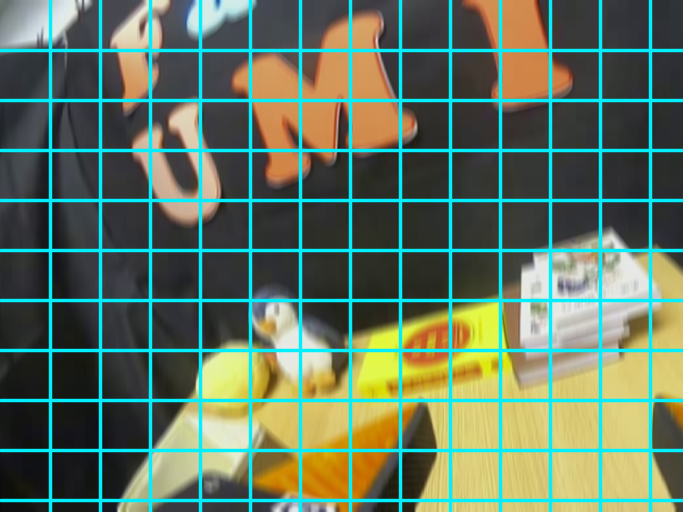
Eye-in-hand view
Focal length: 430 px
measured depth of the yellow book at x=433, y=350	0.68m
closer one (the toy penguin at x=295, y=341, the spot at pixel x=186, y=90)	The toy penguin at x=295, y=341
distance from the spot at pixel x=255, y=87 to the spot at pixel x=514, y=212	0.64m
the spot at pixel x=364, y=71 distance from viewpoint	0.77m
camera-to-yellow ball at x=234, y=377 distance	0.80m
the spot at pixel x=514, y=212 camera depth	0.79m
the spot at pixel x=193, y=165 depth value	1.02m
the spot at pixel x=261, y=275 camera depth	1.09m
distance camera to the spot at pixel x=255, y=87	0.87m
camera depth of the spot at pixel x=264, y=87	0.86m
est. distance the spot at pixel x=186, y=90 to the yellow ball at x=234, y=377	0.73m
